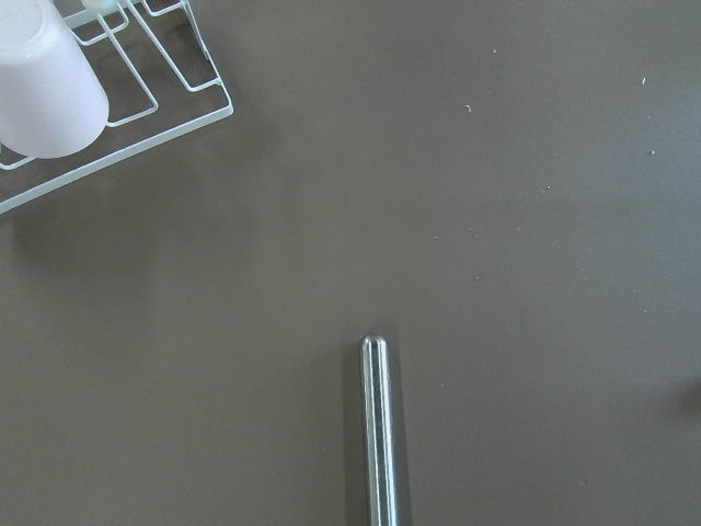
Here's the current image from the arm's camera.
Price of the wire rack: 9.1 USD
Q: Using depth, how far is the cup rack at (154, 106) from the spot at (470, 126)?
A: 0.275 m
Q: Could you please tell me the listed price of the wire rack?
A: The listed price of the wire rack is 9.1 USD.
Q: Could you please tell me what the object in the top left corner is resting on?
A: A white wire rack
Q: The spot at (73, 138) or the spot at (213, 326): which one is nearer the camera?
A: the spot at (73, 138)
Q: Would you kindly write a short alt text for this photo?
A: A white cup on a wire rack and a shiny metal bar on a plain grey-brown surface.
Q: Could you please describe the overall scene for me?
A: The photo looks down on a mostly bare, grey-brown surface with a few small specks scattered on it. A white wire rack holding a white cup-like item is partly visible in the top left corner. A shiny metal bar with a rounded end extends up from the bottom edge.
